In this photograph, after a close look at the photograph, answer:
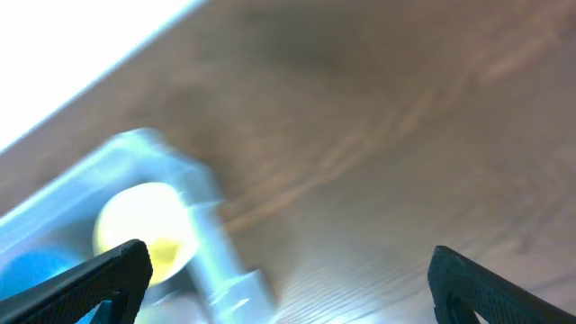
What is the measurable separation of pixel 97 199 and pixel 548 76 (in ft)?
2.06

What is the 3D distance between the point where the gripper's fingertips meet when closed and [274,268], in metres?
0.30

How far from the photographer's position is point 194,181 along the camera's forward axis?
0.41 m

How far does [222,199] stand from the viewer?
1.333ft

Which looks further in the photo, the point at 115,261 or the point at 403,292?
the point at 403,292

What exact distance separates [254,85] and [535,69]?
0.34 metres

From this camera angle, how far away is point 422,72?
0.36m

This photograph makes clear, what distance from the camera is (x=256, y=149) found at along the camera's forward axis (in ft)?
1.32

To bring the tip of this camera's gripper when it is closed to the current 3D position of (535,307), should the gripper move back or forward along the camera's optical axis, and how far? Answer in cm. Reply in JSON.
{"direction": "back", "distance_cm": 3.8}

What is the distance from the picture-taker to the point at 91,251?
17.62 inches

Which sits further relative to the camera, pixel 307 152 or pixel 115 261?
pixel 307 152

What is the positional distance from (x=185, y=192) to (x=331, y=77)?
0.842ft

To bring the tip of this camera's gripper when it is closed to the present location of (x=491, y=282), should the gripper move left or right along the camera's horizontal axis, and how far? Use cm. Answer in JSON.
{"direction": "right", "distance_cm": 4.8}

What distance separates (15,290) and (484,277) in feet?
1.60

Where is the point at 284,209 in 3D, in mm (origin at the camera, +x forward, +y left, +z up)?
(384, 1, -63)

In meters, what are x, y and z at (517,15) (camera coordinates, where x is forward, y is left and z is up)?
(0.343, -0.276, 0.172)

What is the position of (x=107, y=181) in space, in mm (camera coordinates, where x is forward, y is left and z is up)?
(458, 281, -32)

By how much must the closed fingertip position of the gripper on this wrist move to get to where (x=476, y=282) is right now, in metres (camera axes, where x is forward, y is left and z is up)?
(-0.025, -0.046, 0.006)

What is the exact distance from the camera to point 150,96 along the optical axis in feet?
1.50

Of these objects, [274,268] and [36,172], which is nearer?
[274,268]

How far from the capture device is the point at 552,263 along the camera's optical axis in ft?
1.00

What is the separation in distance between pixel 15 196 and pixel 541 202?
0.77 meters

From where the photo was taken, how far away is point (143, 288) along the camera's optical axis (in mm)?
97

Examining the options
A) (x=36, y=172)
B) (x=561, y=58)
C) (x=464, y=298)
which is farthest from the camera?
(x=36, y=172)

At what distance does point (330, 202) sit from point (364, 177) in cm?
5.3

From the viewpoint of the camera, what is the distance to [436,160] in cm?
34.6

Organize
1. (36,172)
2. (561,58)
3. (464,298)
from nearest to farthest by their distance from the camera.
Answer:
(464,298), (561,58), (36,172)
